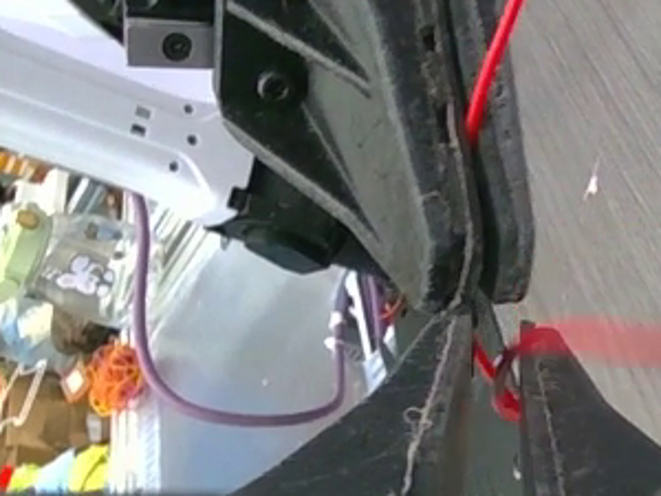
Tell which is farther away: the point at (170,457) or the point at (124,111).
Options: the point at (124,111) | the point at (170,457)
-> the point at (170,457)
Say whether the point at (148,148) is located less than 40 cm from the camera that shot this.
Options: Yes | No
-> No
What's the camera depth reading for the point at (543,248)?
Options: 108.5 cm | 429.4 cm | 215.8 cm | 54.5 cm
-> 54.5 cm
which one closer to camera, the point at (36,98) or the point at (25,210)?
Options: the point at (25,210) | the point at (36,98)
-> the point at (36,98)
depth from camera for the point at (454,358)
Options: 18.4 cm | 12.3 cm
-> 12.3 cm
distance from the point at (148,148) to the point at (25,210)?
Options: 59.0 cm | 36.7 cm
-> 59.0 cm
